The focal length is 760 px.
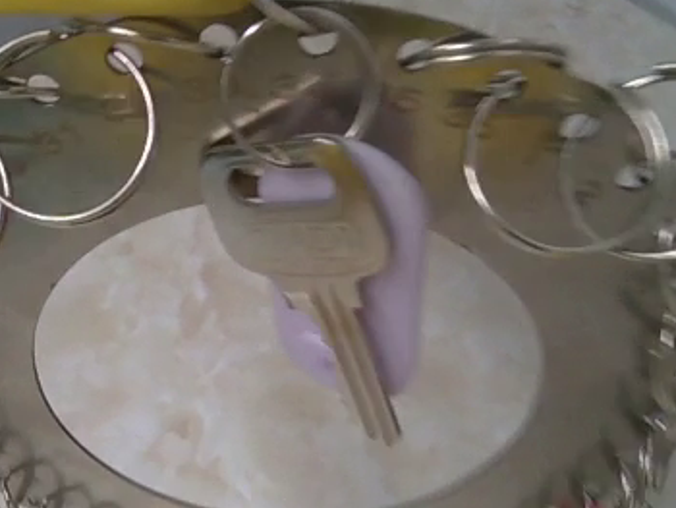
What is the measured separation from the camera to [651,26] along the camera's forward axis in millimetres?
583

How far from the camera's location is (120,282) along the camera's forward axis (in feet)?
1.27

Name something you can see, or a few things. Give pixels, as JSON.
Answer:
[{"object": "pale purple tag", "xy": [404, 279]}]

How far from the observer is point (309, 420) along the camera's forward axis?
328 millimetres

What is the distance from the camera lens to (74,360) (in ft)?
1.15

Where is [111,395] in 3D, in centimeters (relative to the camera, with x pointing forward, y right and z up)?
(33.5, -10.3, -6.4)

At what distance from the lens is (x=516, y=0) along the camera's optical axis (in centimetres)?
61.5

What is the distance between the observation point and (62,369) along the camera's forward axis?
34.5 cm

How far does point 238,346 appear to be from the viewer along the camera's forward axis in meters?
0.36

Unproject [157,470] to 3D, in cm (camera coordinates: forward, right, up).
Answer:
(30.8, -7.5, -9.0)

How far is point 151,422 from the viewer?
0.33 m
